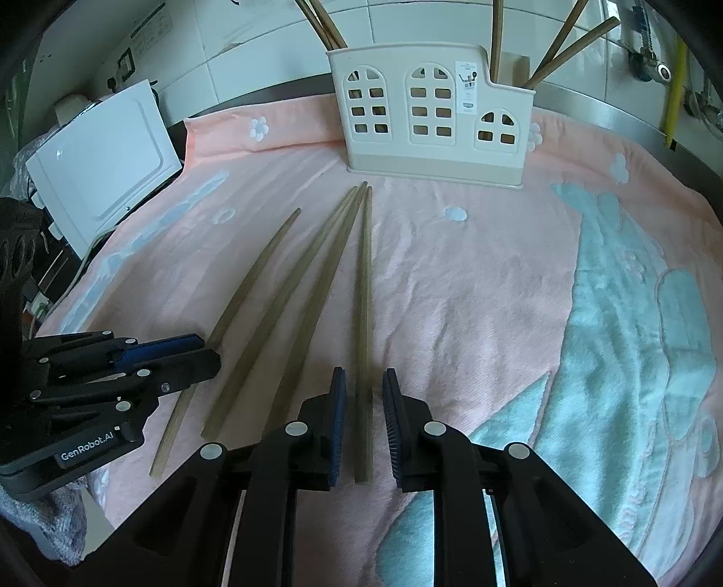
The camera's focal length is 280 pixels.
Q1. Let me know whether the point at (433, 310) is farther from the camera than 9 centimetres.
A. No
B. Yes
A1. B

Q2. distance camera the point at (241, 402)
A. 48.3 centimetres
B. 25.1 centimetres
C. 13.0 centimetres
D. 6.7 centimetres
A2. C

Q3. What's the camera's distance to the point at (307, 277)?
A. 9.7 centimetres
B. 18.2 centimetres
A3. B

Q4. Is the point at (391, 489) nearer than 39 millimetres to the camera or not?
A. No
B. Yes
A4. A

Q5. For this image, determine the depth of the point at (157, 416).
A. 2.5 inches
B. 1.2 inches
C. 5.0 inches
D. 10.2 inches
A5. C

